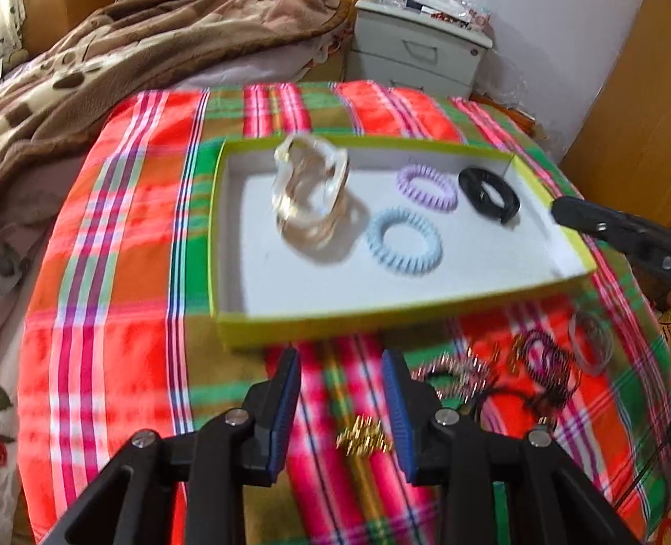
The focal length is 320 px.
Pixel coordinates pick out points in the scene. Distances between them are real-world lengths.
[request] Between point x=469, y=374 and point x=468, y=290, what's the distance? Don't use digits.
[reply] six centimetres
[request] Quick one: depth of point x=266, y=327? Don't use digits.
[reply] fourteen centimetres
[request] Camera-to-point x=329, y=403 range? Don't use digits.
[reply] fifteen centimetres
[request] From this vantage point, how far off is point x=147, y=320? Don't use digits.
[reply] sixteen centimetres
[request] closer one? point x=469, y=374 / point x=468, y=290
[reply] point x=469, y=374
